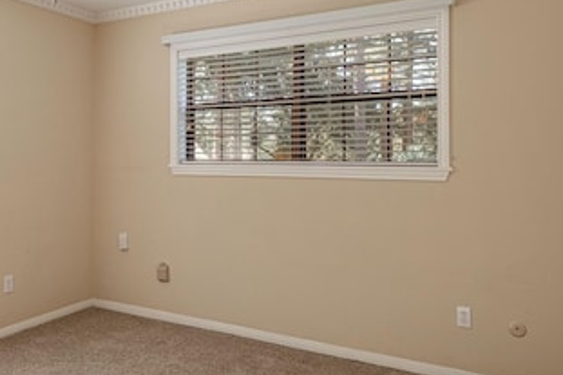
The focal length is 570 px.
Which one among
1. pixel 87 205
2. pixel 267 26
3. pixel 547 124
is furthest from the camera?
pixel 87 205

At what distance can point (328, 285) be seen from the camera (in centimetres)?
381

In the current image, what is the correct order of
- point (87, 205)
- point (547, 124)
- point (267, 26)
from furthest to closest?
point (87, 205), point (267, 26), point (547, 124)

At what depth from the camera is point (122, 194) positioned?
448cm

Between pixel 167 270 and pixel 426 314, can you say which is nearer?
pixel 426 314

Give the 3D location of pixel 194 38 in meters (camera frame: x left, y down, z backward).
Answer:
(0.64, -1.09, -4.08)

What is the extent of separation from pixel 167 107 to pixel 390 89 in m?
1.66

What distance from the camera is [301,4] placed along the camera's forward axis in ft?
12.4

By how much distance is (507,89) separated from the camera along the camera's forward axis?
3.30 metres

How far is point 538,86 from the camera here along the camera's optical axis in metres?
3.23

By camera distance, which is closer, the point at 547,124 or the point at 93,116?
the point at 547,124

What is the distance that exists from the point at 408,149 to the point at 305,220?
2.60ft

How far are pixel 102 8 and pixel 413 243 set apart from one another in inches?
114

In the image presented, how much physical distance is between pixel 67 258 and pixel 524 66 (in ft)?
11.1

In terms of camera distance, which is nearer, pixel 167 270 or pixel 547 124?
pixel 547 124

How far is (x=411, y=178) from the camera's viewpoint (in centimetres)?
355

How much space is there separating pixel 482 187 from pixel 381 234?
0.63 m

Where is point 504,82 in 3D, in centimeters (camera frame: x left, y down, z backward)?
(-118, -58, -331)

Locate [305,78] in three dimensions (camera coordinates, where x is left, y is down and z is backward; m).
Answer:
(-0.14, -0.73, -3.82)

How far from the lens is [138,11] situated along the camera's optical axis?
4.30 m

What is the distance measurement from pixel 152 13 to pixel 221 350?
2512mm

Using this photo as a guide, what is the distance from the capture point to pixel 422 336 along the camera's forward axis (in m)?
3.60

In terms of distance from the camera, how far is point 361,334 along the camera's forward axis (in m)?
3.75
